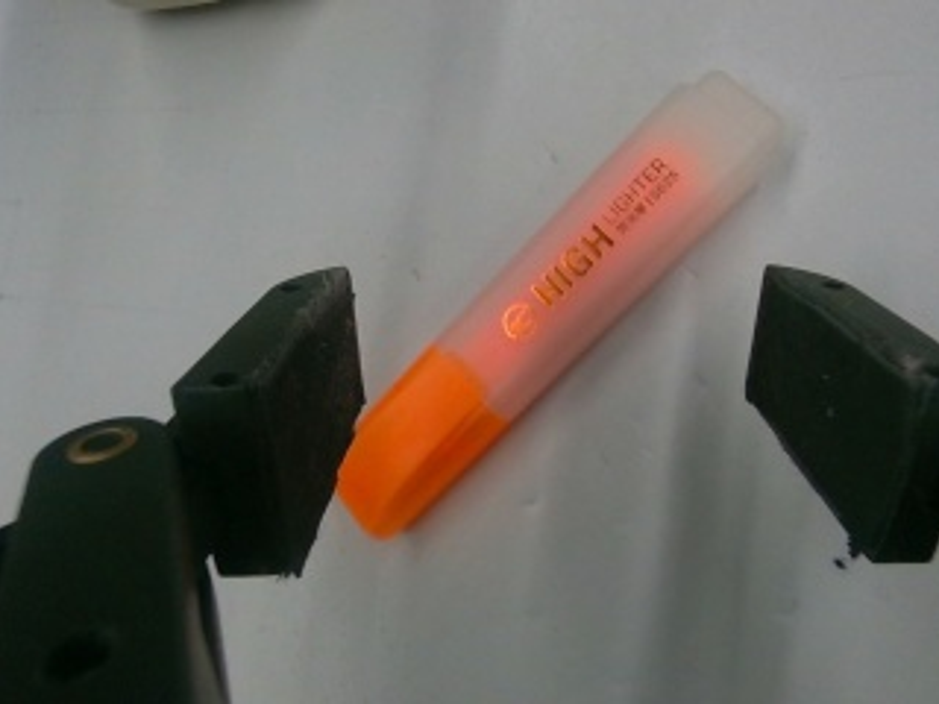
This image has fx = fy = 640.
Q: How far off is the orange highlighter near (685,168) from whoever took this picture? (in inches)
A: Approximately 5.0in
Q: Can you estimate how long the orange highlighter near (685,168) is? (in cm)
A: Approximately 11.9cm
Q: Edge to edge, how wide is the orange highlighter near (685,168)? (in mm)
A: Approximately 24mm
